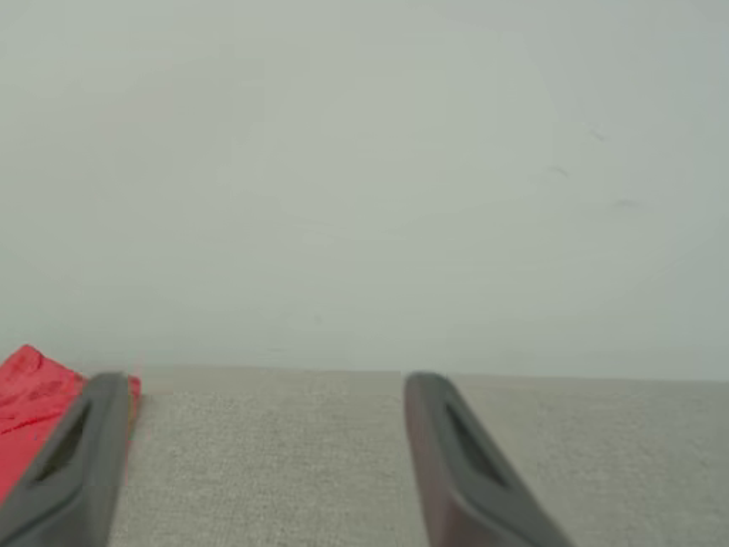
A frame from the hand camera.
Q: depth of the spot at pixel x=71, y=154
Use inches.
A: about 22.3 inches
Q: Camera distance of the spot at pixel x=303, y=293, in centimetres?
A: about 60.0 centimetres
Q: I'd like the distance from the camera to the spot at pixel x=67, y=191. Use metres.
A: about 0.578 metres
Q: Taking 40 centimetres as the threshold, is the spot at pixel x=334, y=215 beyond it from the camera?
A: yep
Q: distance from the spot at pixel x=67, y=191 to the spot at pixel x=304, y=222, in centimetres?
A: about 20.7 centimetres
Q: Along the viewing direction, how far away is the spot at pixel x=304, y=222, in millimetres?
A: about 580 millimetres
